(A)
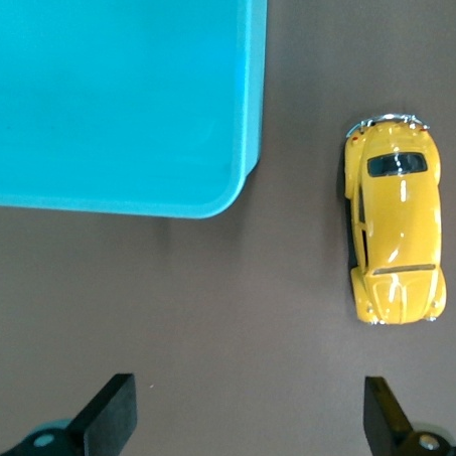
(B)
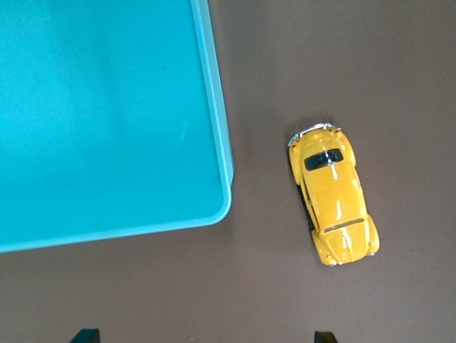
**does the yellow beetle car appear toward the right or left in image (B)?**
Right.

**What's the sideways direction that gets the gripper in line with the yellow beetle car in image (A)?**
Right.

